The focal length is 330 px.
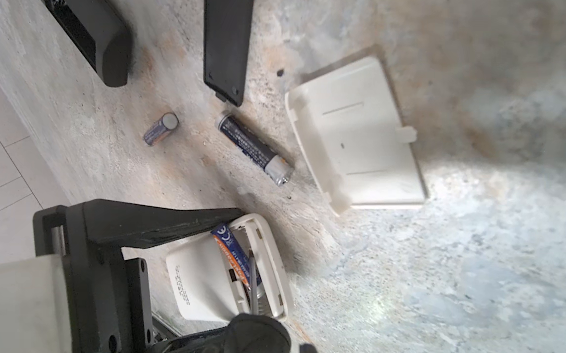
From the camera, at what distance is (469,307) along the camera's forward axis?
0.125m

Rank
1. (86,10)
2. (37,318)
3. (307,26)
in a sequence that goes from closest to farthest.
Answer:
1. (37,318)
2. (307,26)
3. (86,10)

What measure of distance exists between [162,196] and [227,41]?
0.566 ft

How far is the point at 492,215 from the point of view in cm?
10.3

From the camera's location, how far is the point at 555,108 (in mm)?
82

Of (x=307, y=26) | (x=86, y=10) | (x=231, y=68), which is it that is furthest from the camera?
(x=86, y=10)

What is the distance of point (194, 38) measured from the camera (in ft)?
0.492

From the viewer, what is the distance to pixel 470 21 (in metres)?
0.083

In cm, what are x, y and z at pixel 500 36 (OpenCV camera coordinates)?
(4.9, -3.0, 8.1)

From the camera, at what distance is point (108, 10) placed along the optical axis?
0.172m

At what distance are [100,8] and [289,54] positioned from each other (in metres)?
0.122

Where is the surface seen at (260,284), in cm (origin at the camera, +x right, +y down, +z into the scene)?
(-1.4, 5.5, 17.9)

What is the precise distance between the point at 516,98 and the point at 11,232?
81.0 cm

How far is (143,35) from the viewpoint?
176 mm

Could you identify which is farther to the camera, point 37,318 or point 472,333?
point 472,333

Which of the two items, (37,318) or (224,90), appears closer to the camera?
(37,318)

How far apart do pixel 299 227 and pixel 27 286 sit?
11.3cm

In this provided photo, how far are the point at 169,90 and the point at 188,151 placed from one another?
37 mm

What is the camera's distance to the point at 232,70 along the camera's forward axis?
0.141 m

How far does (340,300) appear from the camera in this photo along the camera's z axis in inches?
6.87

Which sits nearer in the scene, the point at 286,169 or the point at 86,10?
the point at 286,169

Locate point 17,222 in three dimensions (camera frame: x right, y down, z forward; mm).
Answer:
(-538, 86, 622)

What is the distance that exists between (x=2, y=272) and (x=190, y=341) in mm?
108
